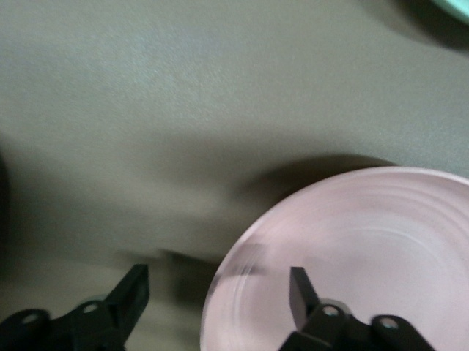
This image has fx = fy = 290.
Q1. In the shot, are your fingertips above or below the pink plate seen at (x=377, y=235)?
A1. below

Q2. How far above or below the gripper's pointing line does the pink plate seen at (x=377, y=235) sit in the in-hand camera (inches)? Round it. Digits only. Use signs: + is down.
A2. -1

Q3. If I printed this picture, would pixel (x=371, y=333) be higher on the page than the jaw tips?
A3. no

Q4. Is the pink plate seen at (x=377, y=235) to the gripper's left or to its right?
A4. right

